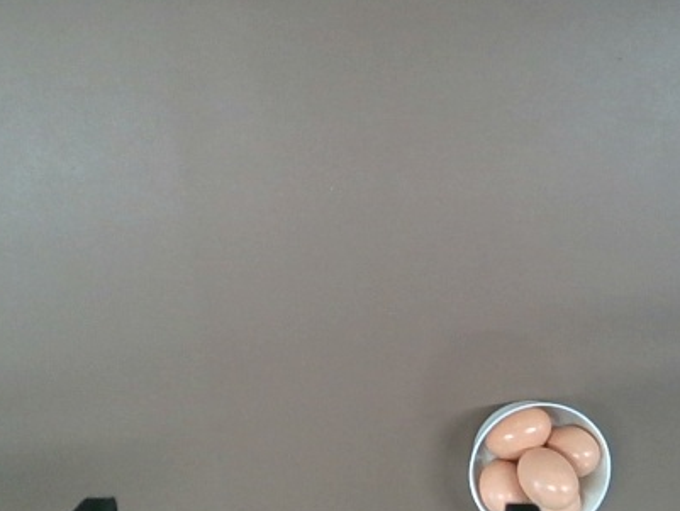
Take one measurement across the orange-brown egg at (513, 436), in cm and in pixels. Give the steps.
Physical size ~ 5.6 cm
Edge pixels: (489, 449), (548, 418)
Apparent size = sqrt((548 - 489)**2 + (449 - 418)**2) = 67 px
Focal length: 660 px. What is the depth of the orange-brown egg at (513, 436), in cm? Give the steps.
Distance = focal length * physical size / apparent size = 660 * 5.6 / 67 = 55.2 cm
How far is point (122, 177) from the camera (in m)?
0.556
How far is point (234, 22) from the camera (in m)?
0.544
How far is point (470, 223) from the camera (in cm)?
56.4
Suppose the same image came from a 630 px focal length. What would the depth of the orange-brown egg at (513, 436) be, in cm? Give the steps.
Distance = focal length * physical size / apparent size = 630 * 5.6 / 67 = 52.7 cm
